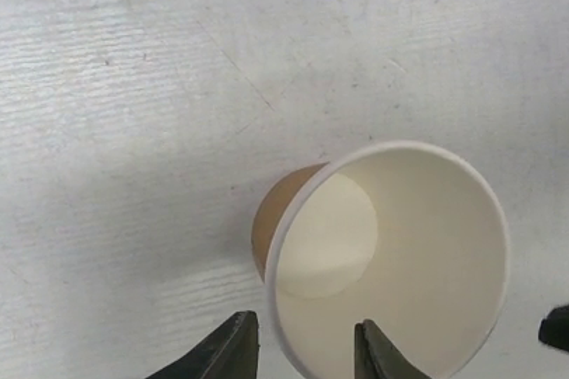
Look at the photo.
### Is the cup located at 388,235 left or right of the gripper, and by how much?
right 36 millimeters

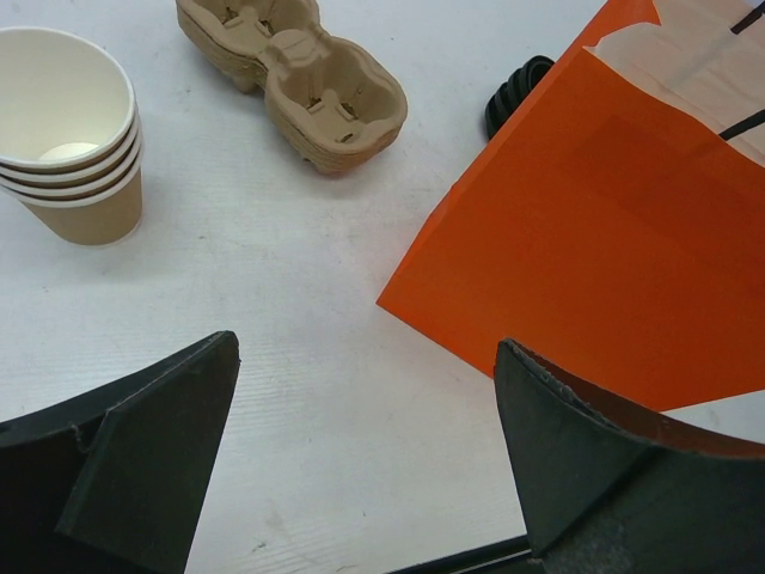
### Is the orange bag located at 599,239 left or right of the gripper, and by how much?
right 110 millimeters

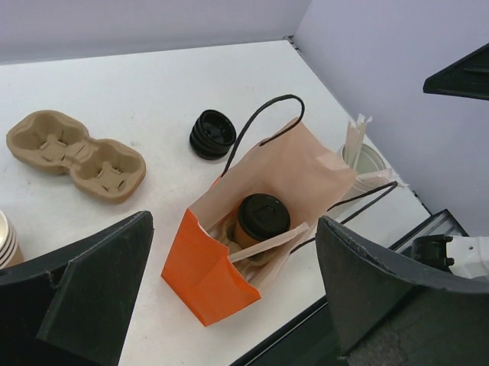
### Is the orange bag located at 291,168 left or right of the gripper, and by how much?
right 73 millimeters

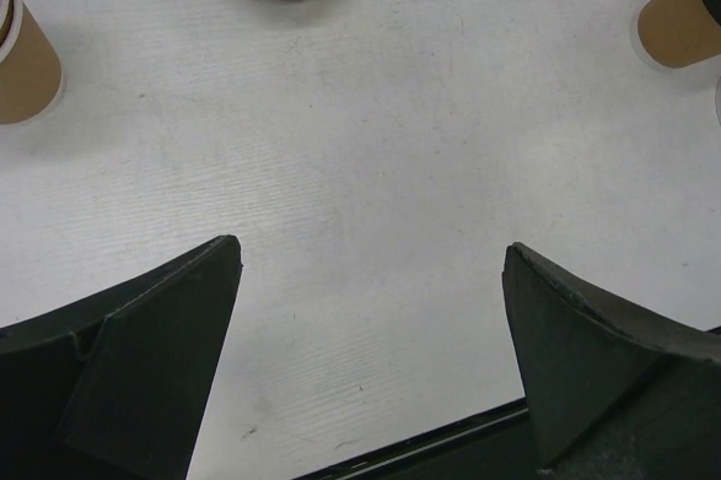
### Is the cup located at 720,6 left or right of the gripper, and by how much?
right 237 millimeters

